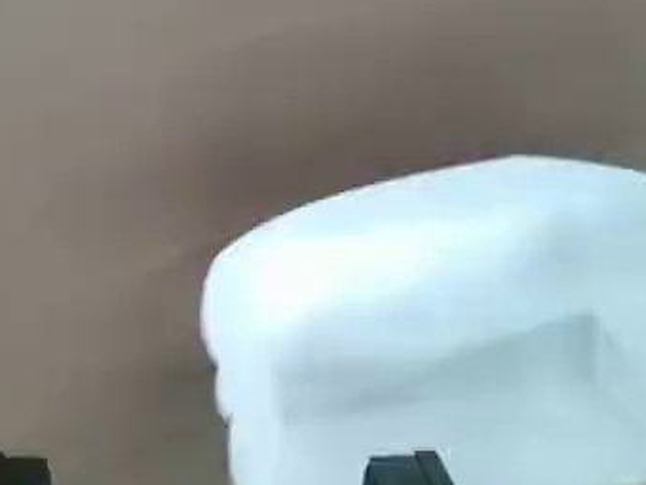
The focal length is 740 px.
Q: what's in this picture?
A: a blurry close-up of a white, rounded object with a recessed area on a plain brown surface, with dark gripper tips poking in at the bottom edge.
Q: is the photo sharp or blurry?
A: it's pretty blurry, with soft edges and little fine detail.
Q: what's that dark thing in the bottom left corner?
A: looks like a gripper fingertip
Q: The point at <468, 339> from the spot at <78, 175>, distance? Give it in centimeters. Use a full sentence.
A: From the point at <468, 339> to the spot at <78, 175> it is 13.0 centimetres.
